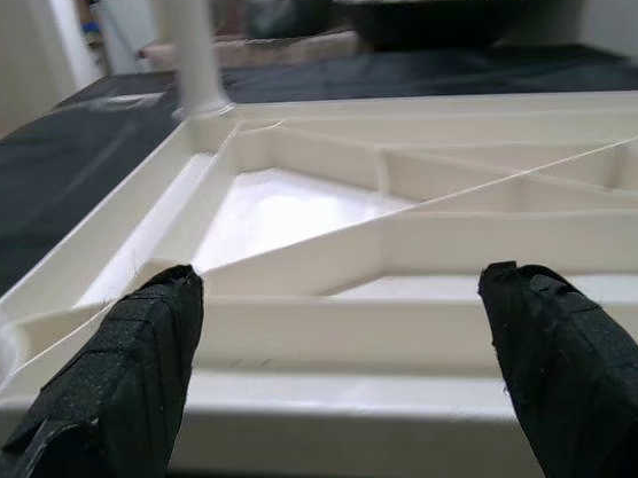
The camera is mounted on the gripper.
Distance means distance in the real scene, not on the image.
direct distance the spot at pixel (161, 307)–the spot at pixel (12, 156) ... 48 cm.
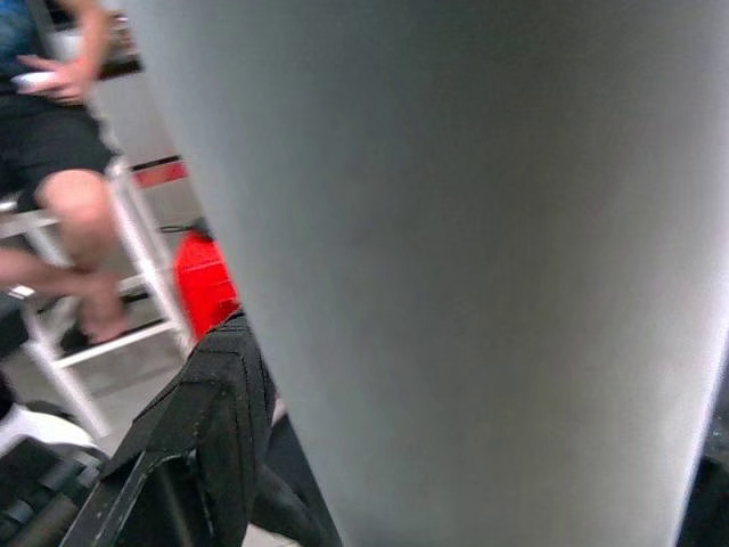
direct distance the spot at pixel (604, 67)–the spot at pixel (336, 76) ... 3 cm.
